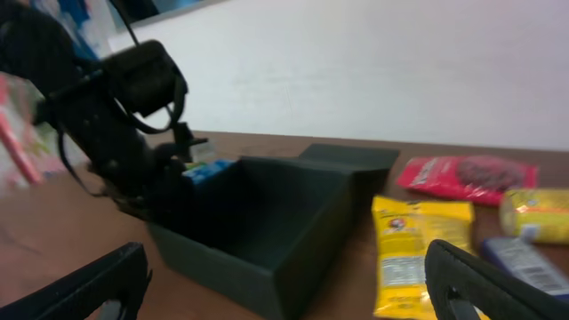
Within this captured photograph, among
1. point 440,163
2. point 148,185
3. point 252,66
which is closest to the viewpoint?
point 148,185

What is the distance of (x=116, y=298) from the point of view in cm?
8.3

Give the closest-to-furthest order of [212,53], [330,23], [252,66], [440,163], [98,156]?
[98,156]
[440,163]
[330,23]
[252,66]
[212,53]

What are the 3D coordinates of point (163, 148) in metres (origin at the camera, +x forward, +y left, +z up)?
(0.343, 0.142, 0.013)

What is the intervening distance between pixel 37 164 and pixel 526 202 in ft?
4.375

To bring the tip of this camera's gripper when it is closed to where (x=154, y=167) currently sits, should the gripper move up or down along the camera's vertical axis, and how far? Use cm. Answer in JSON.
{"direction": "up", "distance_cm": 2.5}

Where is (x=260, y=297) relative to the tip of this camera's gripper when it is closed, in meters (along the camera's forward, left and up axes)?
(0.177, 0.020, -0.097)

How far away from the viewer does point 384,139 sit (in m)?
0.658

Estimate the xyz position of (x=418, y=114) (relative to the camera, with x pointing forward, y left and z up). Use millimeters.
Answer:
(595, -283, 92)

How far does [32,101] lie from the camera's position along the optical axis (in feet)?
3.204

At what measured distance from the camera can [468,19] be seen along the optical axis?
19.24 inches

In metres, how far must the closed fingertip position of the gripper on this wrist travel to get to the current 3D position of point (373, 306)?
0.239

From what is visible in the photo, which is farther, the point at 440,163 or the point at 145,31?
the point at 145,31

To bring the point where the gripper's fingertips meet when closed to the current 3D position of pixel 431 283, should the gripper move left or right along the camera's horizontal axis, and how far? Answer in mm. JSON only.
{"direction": "right", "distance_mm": 46}

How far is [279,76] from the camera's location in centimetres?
75.6

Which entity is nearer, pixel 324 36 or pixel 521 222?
pixel 521 222

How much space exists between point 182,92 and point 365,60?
17.24 inches

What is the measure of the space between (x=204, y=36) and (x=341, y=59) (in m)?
0.440

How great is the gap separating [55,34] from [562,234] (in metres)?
0.508

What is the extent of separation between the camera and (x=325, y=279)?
1.066ft

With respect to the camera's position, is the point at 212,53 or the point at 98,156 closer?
the point at 98,156

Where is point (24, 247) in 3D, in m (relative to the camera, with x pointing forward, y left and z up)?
(0.499, 0.450, -0.156)

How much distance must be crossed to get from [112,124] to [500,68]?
59.4 centimetres

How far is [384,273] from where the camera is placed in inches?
11.40

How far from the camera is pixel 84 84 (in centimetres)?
26.1

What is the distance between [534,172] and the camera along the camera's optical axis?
39.8cm

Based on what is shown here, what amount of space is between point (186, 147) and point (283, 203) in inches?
6.84
